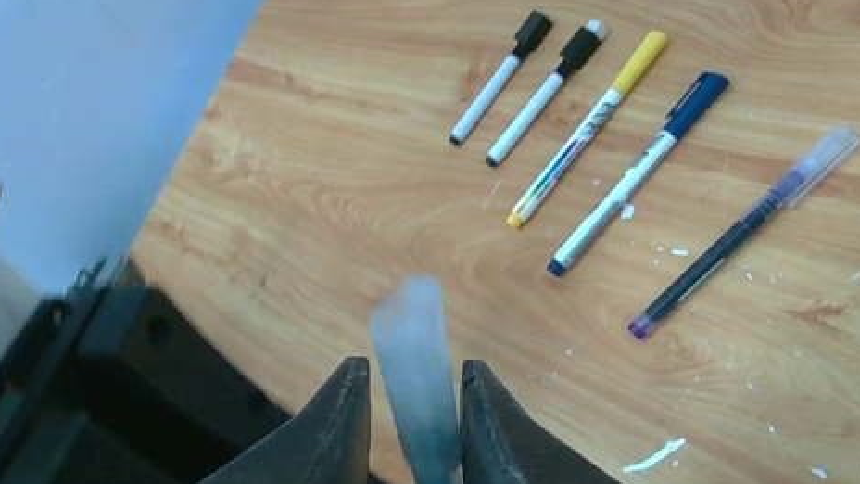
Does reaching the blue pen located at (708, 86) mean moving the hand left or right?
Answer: right
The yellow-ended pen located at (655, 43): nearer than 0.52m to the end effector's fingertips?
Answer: Yes.
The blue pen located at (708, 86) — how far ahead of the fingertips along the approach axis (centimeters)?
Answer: 25.0cm from the fingertips.
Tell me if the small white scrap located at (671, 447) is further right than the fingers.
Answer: Yes.
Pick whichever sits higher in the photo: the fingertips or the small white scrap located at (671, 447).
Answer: In the photo, the fingertips appear higher than the small white scrap located at (671, 447).
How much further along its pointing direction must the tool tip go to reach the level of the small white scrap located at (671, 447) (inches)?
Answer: 3.2in or so.
